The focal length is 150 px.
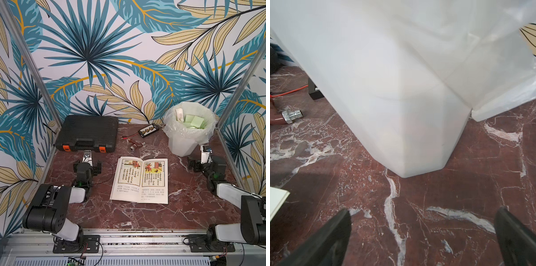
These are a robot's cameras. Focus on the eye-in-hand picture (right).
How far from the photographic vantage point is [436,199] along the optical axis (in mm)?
204

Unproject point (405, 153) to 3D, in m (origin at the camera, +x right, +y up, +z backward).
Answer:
(0.003, -0.021, -0.164)

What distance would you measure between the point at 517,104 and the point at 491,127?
6.84 inches

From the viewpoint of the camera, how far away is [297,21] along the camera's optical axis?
74mm

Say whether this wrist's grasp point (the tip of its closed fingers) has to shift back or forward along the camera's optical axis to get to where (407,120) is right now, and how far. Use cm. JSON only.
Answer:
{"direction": "forward", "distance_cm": 2.1}

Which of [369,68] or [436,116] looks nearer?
[369,68]

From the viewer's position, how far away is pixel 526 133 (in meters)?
0.241

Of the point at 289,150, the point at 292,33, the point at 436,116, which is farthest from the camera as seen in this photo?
the point at 289,150

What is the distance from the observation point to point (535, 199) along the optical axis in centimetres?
18.1

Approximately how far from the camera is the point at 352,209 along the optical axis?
0.709 ft

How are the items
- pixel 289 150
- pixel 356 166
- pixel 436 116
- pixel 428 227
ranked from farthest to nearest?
pixel 289 150 > pixel 356 166 > pixel 428 227 > pixel 436 116

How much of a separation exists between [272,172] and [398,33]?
1.010 ft

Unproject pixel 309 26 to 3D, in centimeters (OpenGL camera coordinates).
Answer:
(-4.2, 4.5, -7.4)

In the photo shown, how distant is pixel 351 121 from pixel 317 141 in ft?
0.627

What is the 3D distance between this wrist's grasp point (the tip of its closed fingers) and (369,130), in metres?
0.080

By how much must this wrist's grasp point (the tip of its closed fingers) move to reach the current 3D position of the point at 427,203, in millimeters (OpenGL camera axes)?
(22, -40, -108)

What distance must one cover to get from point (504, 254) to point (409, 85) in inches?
4.17

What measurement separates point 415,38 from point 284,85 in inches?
19.16

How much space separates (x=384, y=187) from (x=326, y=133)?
161mm

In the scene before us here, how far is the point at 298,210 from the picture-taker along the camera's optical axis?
22.7cm

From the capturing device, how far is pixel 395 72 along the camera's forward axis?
0.082 metres

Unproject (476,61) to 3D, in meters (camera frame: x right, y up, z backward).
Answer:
(0.043, 0.039, -0.081)

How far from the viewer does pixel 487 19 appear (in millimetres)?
58

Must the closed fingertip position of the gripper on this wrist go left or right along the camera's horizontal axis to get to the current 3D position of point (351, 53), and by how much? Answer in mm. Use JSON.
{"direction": "left", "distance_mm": 39}

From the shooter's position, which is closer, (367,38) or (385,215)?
(367,38)

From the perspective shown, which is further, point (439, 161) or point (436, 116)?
point (439, 161)

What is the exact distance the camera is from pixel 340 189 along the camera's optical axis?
0.236m
